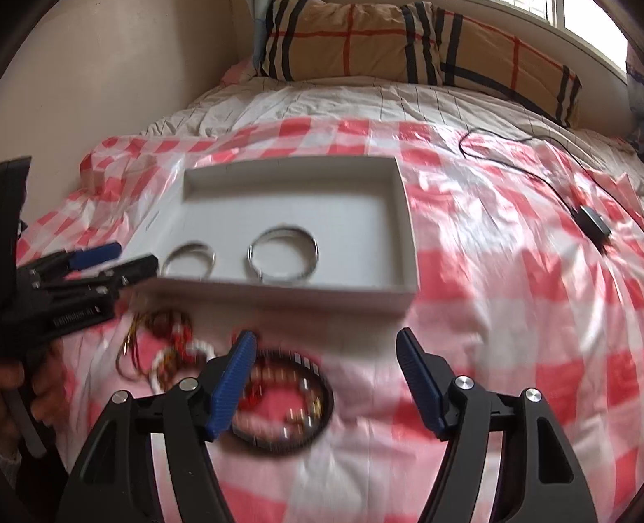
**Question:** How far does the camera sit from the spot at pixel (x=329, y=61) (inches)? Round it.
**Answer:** Approximately 25 in.

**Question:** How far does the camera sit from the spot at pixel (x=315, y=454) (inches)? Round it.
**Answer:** Approximately 5 in.

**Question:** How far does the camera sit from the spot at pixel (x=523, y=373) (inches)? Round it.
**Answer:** Approximately 5 in.

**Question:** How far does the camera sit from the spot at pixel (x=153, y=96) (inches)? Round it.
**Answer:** Approximately 24 in.

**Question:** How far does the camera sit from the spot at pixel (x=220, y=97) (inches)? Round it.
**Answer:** Approximately 27 in.

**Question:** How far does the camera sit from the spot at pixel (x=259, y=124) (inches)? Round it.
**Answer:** Approximately 19 in.

